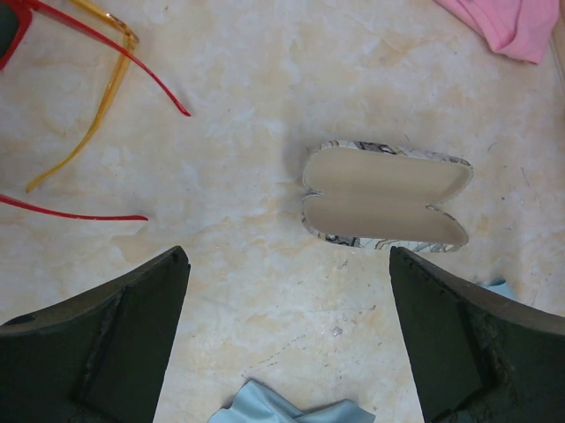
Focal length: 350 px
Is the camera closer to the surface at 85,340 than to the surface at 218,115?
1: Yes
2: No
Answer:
1: Yes
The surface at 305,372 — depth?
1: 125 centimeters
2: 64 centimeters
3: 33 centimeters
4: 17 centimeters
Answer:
3: 33 centimeters
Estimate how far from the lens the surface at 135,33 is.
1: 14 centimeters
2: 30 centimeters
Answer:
2: 30 centimeters
